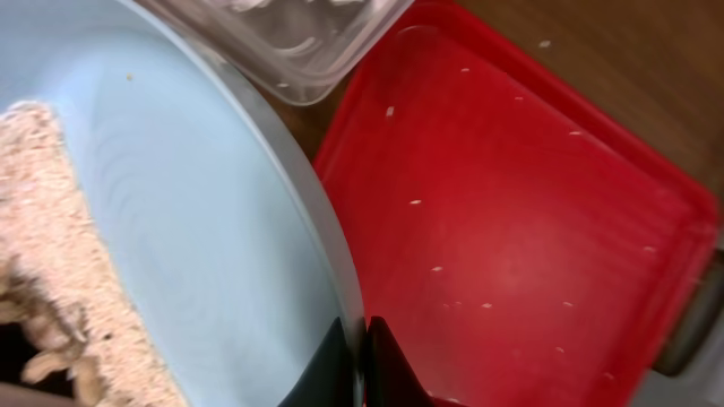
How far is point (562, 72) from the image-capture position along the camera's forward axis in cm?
31.0

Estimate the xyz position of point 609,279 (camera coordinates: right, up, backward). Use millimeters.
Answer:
(247, -75, -364)

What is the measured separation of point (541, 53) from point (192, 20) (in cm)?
26.4

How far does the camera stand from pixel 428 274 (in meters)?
0.303

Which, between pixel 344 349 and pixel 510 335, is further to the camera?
pixel 510 335

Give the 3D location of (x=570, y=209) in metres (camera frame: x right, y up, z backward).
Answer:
(0.190, -0.005, -0.334)

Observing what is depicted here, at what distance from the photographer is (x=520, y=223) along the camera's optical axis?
1.053ft

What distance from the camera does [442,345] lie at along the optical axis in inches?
12.59

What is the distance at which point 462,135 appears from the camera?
0.290m

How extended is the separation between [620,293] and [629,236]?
60 millimetres

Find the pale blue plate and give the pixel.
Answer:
(194, 226)

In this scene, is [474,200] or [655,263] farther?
[655,263]

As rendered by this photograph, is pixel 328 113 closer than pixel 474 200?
Yes

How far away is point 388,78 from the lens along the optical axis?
0.870ft

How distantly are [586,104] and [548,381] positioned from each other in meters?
0.268

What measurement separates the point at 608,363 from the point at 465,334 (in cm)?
18.8

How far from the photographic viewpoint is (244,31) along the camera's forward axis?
232 millimetres

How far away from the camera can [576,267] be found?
34.9cm
